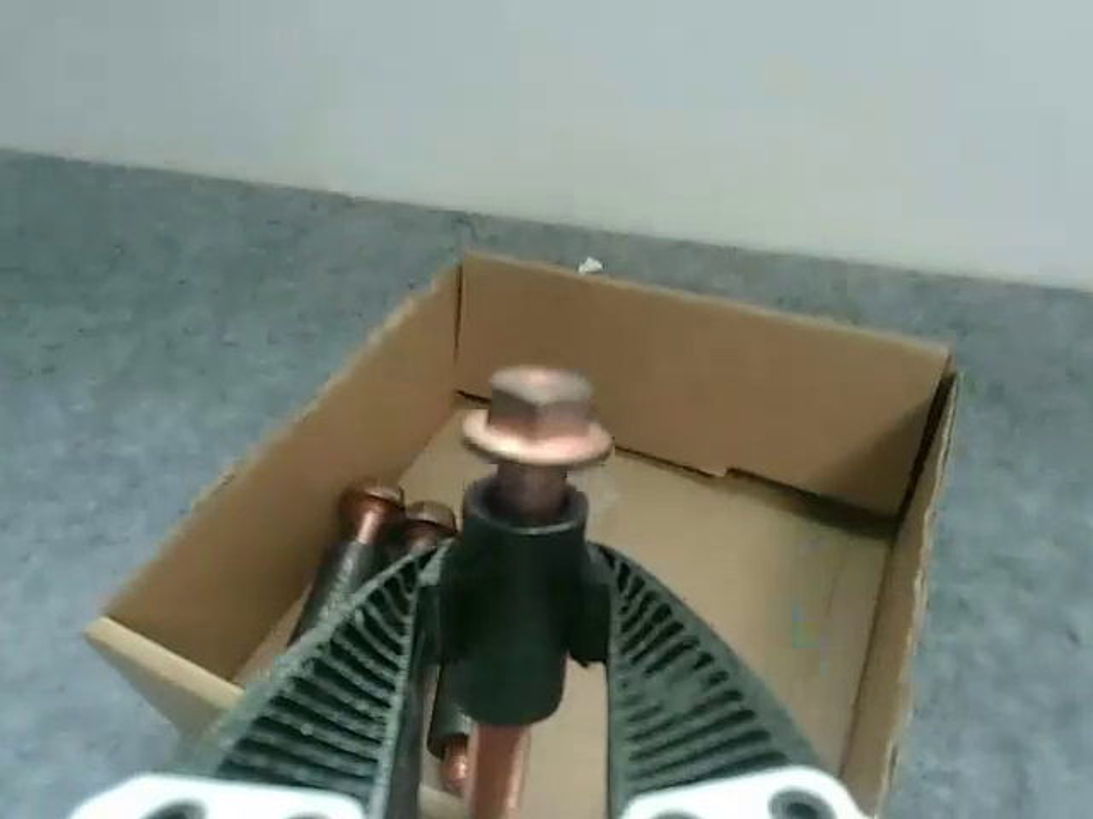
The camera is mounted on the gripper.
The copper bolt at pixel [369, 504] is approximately 0.016 m in width.
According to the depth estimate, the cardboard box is 0.230 m from the camera.
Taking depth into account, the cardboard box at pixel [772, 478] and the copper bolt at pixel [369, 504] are 0.119 m apart.
